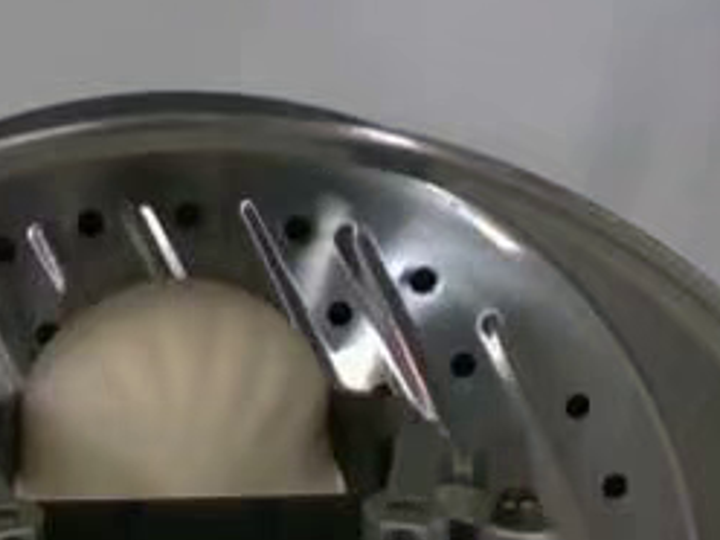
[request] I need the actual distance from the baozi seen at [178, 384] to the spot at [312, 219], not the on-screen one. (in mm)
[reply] ~53 mm
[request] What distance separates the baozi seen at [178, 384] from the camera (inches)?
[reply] ~9.1 in
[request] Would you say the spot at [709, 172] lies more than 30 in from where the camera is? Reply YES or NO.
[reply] NO
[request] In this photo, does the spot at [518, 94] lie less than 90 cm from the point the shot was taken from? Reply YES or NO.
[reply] YES
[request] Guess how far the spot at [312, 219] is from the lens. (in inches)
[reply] ~9.6 in
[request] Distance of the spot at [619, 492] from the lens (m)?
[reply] ~0.281 m
